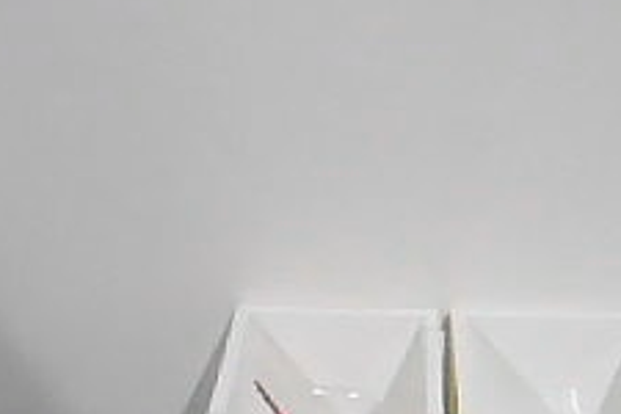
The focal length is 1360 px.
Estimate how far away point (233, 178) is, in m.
0.99
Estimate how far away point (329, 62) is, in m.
0.95
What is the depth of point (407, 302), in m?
1.02
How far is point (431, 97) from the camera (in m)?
0.96
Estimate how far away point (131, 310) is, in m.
1.03
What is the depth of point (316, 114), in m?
0.97
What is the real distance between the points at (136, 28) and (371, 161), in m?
0.19
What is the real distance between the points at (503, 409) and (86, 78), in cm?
39.5
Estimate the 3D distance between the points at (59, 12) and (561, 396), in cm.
46.1
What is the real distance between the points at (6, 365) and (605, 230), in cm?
46.8
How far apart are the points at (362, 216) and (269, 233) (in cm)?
7.1
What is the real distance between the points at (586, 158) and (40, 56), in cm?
39.5
